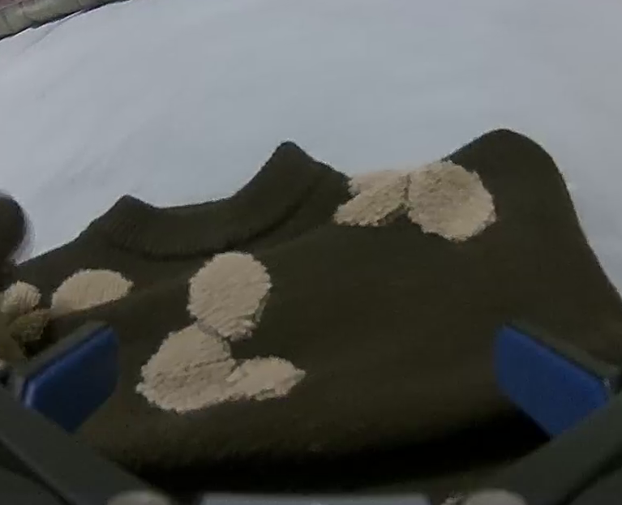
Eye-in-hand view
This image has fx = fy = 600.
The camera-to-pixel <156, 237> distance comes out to 34 cm.
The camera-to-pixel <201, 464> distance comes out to 21 cm.
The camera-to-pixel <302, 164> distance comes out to 33 cm.
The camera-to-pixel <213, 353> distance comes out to 25 cm.
